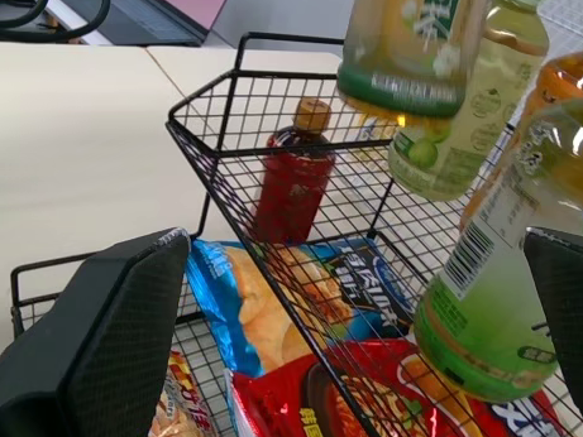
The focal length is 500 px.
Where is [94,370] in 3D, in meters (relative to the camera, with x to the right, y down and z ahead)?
(-0.025, 0.019, 0.064)

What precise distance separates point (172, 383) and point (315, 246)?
0.436ft

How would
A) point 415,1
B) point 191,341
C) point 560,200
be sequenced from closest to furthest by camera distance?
point 560,200 → point 415,1 → point 191,341

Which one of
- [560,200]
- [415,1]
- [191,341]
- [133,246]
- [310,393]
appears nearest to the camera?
[133,246]

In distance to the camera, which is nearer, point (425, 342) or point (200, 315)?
point (425, 342)

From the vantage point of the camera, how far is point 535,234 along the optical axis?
0.327ft

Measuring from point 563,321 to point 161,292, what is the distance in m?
0.073

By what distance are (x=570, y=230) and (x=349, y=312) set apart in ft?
0.615

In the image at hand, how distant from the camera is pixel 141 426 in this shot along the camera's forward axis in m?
0.080

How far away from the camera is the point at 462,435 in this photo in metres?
0.256

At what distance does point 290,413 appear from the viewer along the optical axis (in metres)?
0.253

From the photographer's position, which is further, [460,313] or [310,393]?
[310,393]

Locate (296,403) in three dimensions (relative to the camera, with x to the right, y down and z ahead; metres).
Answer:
(0.003, 0.096, 0.258)

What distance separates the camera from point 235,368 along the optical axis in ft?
0.988

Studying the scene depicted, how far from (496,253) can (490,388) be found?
5.9 centimetres

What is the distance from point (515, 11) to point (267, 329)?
0.749 ft

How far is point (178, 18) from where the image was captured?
4.117 ft

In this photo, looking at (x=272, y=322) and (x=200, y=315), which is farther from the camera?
(x=200, y=315)

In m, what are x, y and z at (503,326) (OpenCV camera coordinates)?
(0.079, 0.040, 0.178)

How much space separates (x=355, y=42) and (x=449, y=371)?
0.143 meters

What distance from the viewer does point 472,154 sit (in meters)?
0.290

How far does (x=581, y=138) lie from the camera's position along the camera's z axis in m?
0.148

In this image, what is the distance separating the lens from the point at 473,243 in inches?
7.32
